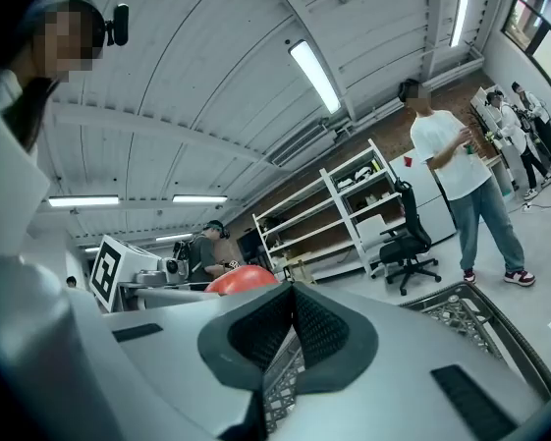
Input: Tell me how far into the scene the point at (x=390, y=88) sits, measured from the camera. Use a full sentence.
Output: The z-distance from the camera to the point at (x=390, y=88) is 1.799 metres.
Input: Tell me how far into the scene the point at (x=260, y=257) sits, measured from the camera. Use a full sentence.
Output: The z-distance from the camera to the point at (x=260, y=257) is 4.025 metres.
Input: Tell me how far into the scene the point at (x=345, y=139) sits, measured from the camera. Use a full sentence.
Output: The z-distance from the camera to the point at (x=345, y=139) is 2.704 metres.
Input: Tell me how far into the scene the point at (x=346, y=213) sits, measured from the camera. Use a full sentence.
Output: The z-distance from the camera to the point at (x=346, y=213) is 2.304 metres.
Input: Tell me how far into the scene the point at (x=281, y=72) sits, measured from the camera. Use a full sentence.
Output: The z-distance from the camera to the point at (x=281, y=72) is 1.345 metres.
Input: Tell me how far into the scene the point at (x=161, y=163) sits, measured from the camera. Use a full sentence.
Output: The z-distance from the camera to the point at (x=161, y=163) is 2.113 metres.
